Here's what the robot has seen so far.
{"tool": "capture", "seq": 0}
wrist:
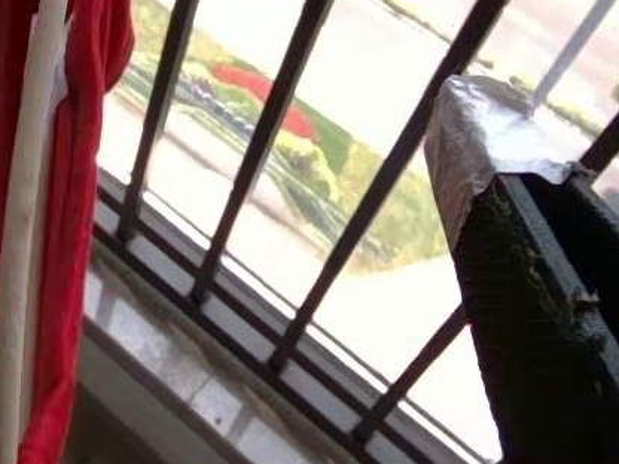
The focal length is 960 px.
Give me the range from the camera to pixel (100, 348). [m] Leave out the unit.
1.29

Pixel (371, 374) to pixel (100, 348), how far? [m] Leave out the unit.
0.36

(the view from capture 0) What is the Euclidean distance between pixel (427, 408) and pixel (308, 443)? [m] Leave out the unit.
0.16

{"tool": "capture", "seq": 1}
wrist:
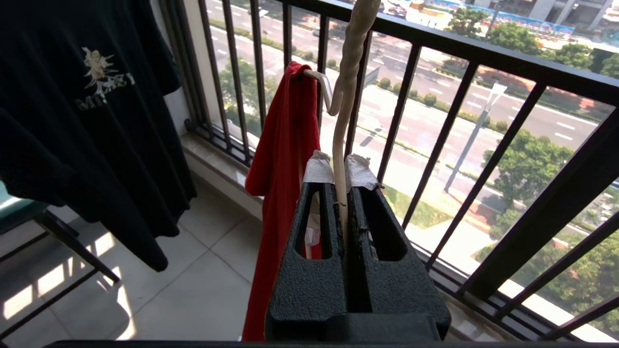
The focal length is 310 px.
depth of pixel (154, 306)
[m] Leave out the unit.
1.29

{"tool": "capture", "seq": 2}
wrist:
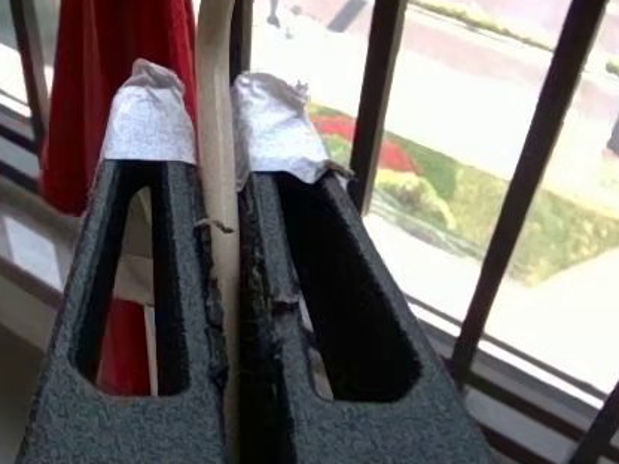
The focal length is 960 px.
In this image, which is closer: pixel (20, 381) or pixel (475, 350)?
pixel (475, 350)

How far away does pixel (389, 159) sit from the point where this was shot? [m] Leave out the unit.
1.01

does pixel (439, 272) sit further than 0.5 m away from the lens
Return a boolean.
true

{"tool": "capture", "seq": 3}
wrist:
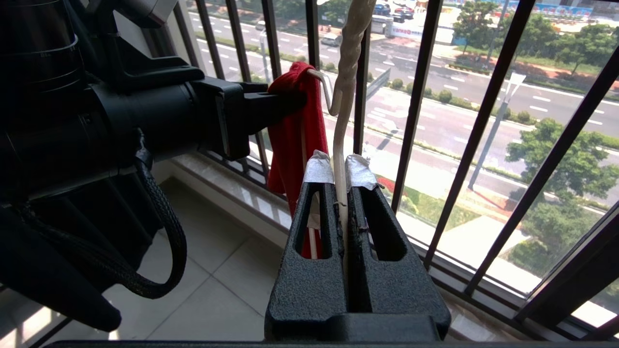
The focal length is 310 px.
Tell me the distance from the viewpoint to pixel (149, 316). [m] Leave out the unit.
1.19

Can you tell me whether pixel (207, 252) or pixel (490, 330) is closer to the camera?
pixel (490, 330)

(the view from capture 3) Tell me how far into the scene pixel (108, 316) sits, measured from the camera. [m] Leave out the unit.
0.67

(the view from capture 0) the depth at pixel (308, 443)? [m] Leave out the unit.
1.28

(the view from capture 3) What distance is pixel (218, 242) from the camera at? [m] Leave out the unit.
1.46

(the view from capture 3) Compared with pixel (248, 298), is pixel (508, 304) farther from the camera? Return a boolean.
false

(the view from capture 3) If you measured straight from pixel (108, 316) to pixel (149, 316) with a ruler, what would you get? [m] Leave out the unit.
0.61

